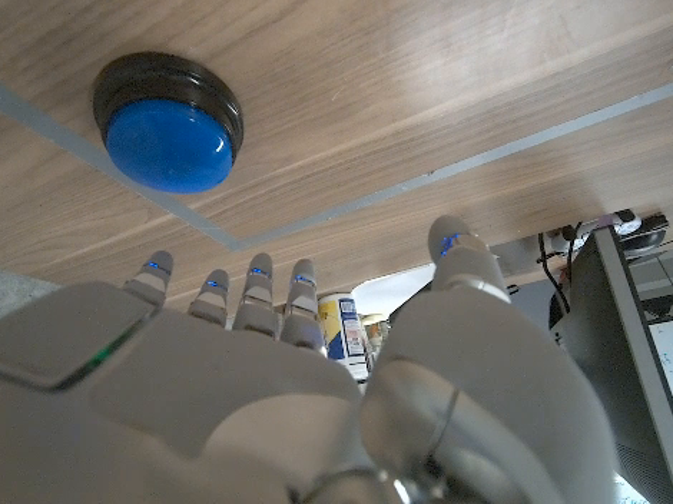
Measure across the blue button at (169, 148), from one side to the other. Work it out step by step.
True size ≈ 5.6 cm
Edge pixels: (169, 100), (169, 191)
Apparent size = 191 - 100 = 91 px
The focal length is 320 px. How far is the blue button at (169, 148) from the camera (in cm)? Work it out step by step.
Depth = focal length × true size / apparent size = 320 × 5.6 / 91 = 19.7 cm
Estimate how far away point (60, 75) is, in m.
0.175
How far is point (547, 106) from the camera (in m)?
0.253
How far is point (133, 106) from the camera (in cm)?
17.3
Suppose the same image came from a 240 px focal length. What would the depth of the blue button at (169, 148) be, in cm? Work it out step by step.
Depth = focal length × true size / apparent size = 240 × 5.6 / 91 = 14.8 cm
